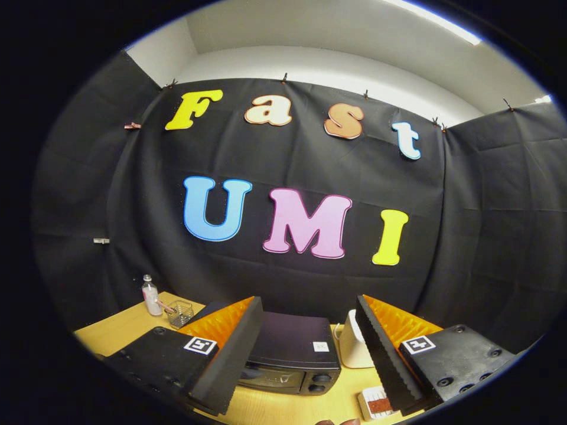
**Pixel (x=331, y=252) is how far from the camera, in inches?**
roughly 32.2 inches

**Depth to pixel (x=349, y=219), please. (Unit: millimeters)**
roughly 834 millimeters

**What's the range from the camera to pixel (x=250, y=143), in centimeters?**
roughly 84.8 centimeters

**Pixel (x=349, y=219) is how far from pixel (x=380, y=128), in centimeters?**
roughly 63.0 centimeters

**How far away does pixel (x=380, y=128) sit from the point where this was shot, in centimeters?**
roughly 88.9 centimeters

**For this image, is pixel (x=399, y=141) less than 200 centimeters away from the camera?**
yes

